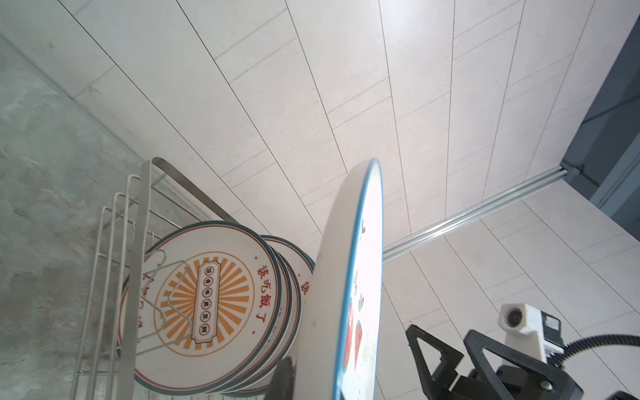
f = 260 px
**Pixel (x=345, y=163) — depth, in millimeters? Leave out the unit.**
623

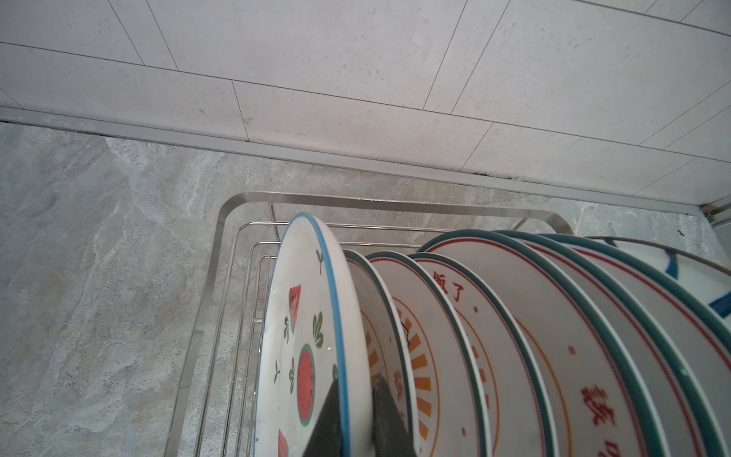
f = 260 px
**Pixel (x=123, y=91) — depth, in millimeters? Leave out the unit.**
326

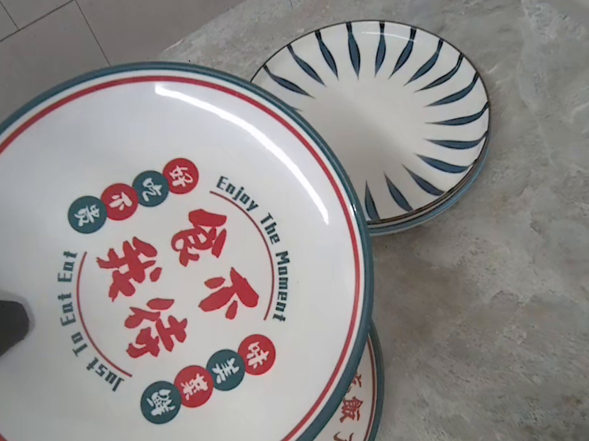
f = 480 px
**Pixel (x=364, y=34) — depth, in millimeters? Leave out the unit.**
454

